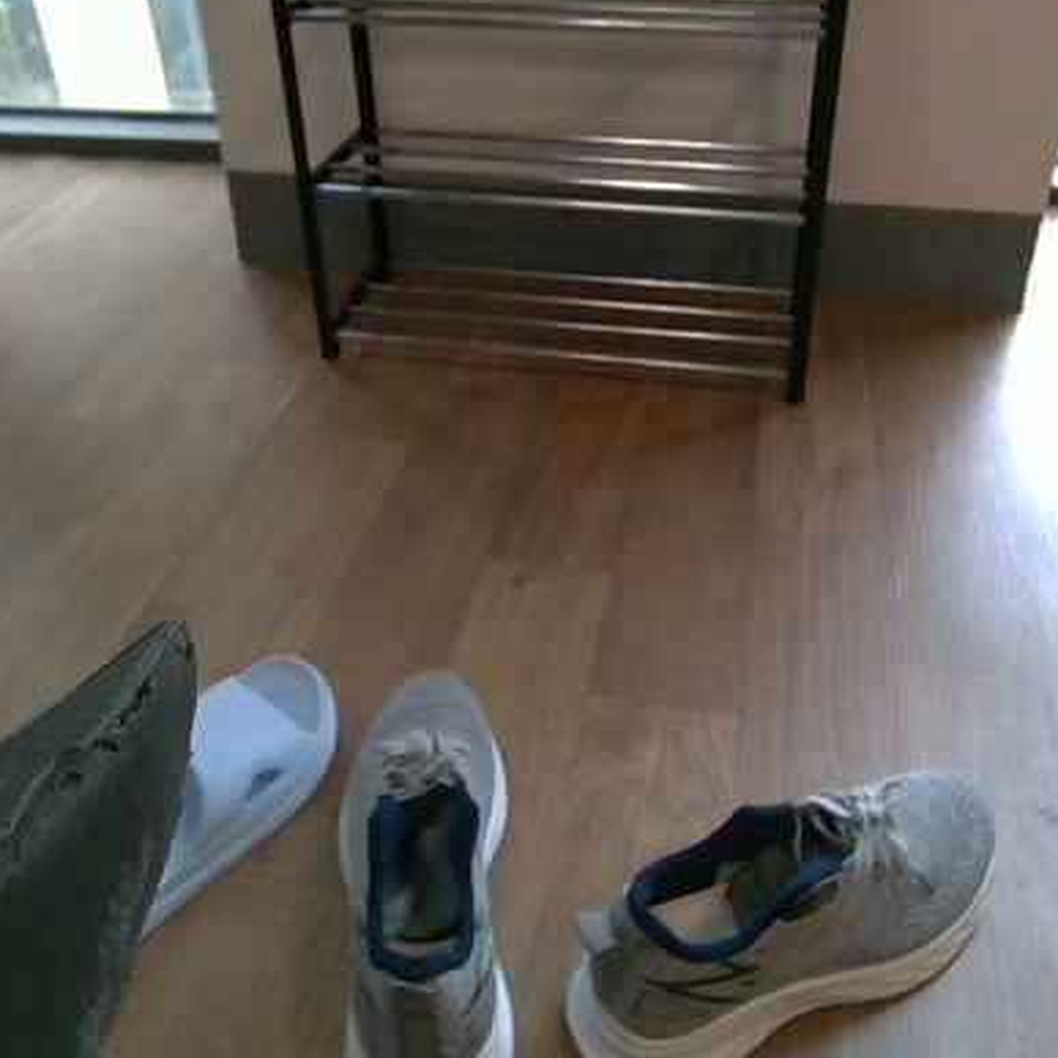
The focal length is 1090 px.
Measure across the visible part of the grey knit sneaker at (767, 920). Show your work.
Actual span ≈ 25.7 cm
Edges: (567, 999), (993, 833)
Apparent span = √((993 - 567)² + (999 - 833)²) = 457 px
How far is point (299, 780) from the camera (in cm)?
68.7
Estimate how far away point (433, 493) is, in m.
0.982
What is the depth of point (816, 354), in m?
1.206
